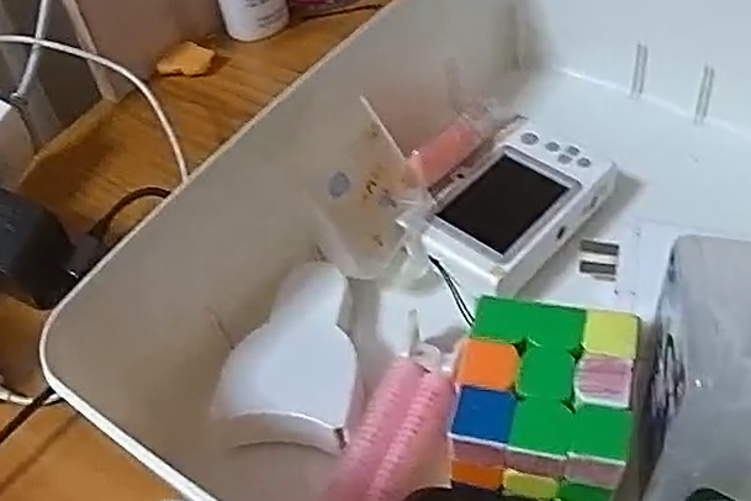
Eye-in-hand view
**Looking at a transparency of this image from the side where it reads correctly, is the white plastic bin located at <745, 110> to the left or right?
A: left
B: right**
B

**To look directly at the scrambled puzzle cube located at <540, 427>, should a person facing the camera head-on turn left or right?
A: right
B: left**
B

